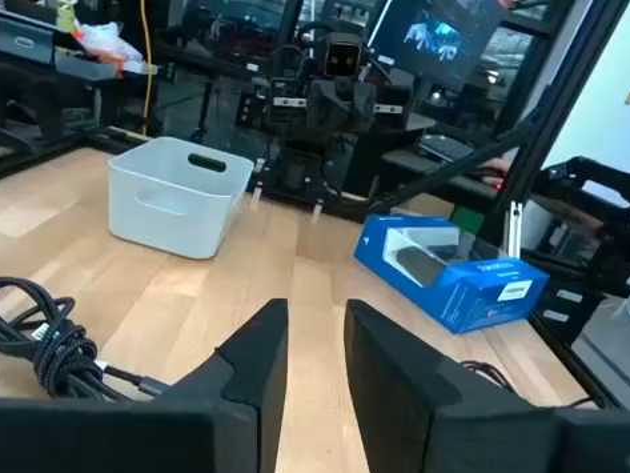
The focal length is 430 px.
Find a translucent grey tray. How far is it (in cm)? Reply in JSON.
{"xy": [180, 197], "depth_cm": 45.2}
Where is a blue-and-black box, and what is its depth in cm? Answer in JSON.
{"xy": [453, 273], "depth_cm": 49.0}
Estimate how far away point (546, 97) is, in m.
0.661
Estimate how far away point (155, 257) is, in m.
0.467
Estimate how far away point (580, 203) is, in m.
0.772
